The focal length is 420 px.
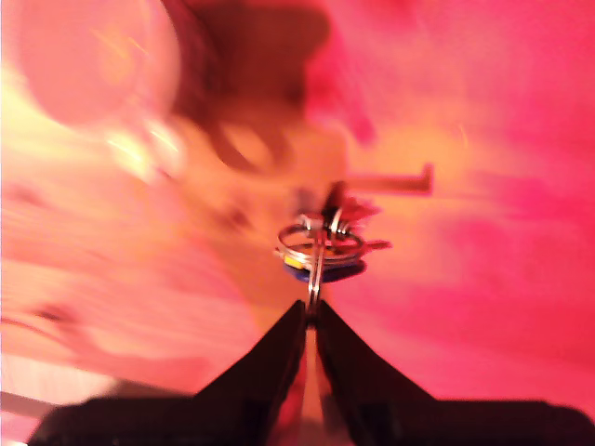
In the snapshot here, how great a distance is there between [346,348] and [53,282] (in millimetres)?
310

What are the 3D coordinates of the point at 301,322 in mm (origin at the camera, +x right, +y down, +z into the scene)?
(0, 27, 112)

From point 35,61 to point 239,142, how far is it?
0.386 feet

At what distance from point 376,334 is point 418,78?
0.177 m

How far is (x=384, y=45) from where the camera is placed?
0.253 metres

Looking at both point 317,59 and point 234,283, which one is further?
point 234,283

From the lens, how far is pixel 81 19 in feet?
0.679

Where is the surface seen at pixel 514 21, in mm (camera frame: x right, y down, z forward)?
(120, -114, 241)

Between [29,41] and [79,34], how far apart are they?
0.023 metres

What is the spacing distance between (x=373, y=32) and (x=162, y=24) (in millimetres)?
123

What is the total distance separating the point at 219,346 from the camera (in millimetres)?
328

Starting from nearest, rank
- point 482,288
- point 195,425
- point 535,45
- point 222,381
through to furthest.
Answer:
point 195,425 < point 222,381 < point 535,45 < point 482,288

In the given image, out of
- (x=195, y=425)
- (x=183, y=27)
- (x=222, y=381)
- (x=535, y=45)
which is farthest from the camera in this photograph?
(x=535, y=45)

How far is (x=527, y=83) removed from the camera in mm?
249

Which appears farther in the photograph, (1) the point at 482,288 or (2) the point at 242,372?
(1) the point at 482,288

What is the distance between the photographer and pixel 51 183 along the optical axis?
306mm

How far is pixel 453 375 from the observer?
1.012 feet

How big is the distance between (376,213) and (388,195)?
14 mm

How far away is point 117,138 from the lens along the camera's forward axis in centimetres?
21.7

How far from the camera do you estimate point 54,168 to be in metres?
0.302

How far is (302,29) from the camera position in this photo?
256mm

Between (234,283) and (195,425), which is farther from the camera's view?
(234,283)

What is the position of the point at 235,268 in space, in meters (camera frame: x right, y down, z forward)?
(-0.049, 0.034, 0.307)
